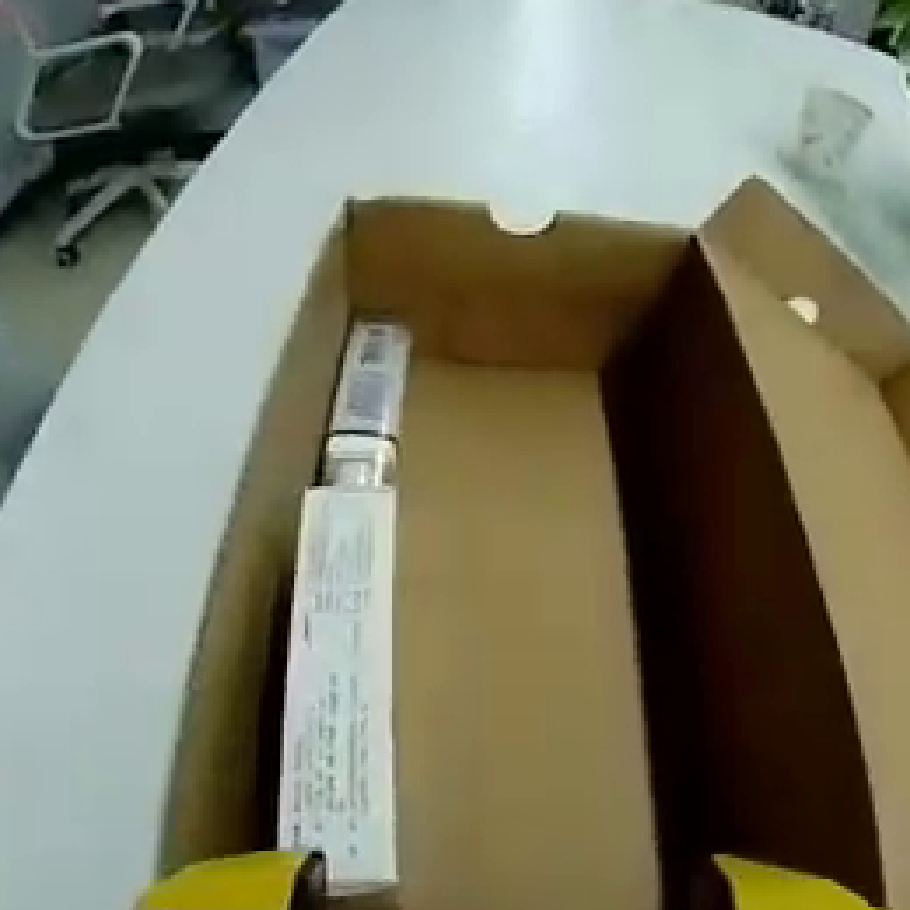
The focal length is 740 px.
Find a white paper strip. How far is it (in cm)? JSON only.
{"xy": [341, 687], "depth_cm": 17.7}
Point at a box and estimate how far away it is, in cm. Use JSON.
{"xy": [516, 635], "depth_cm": 26.6}
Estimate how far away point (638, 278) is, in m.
0.317
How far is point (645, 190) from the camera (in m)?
0.524
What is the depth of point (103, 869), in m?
0.189
